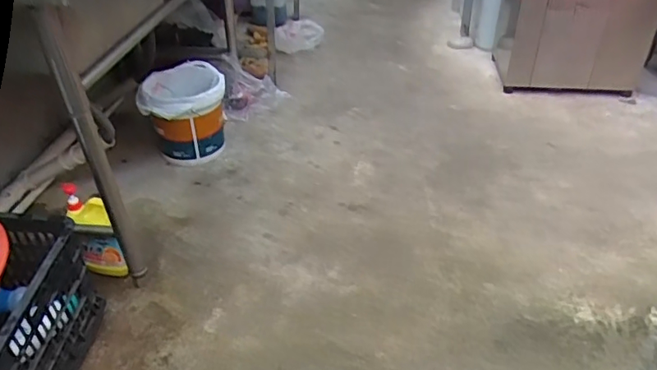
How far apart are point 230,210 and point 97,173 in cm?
49.2

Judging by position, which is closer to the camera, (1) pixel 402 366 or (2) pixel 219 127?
(1) pixel 402 366

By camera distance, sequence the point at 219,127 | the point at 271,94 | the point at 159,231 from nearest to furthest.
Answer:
the point at 159,231, the point at 219,127, the point at 271,94

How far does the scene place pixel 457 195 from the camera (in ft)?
5.333

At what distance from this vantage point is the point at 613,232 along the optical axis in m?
1.458

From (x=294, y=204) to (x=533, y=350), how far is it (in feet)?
2.548

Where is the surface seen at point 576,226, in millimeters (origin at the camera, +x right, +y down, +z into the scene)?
(689, 115, 1468)

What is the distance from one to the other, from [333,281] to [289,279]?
114mm

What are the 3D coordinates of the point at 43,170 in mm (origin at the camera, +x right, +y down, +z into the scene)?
(-907, -46, 1676)

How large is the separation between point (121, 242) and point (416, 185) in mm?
885

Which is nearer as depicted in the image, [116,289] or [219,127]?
[116,289]

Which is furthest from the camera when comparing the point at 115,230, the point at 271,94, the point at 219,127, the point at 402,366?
the point at 271,94

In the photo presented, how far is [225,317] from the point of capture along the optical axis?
49.35 inches

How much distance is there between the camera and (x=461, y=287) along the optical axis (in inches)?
51.69

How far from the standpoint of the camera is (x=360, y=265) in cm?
138.9

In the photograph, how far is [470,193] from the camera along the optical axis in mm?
1630

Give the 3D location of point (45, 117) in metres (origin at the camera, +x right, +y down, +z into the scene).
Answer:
(-1.001, -0.237, 1.865)

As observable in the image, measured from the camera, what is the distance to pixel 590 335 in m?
1.189

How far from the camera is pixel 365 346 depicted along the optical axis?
1177 mm

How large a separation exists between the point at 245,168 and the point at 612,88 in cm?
149.4

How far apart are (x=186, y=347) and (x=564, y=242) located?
3.268 feet

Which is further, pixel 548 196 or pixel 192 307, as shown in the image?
pixel 548 196

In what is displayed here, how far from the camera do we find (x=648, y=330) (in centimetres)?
120.4
